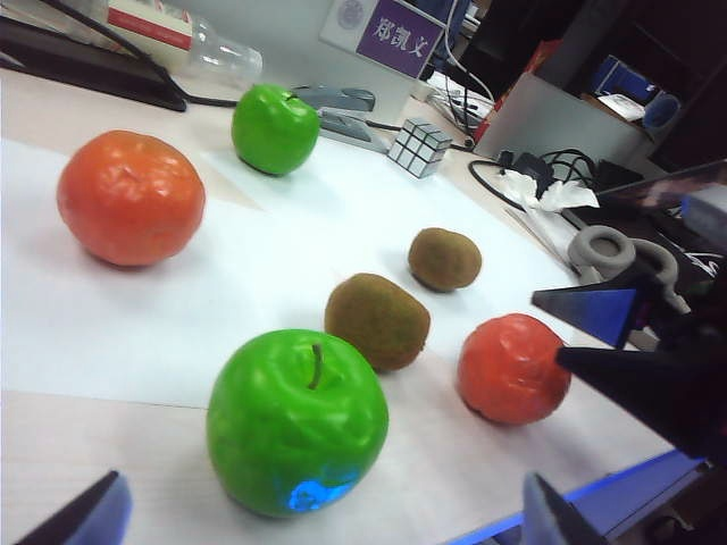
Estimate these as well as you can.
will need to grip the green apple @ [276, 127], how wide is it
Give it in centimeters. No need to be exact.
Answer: Approximately 8 centimeters.
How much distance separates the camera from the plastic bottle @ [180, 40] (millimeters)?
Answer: Approximately 550 millimeters.
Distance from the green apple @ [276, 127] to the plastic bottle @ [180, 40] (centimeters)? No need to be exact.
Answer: Approximately 19 centimeters.
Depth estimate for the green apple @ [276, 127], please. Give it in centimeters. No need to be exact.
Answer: Approximately 46 centimeters.
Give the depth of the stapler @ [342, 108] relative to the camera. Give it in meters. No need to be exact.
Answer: Approximately 0.67 meters.
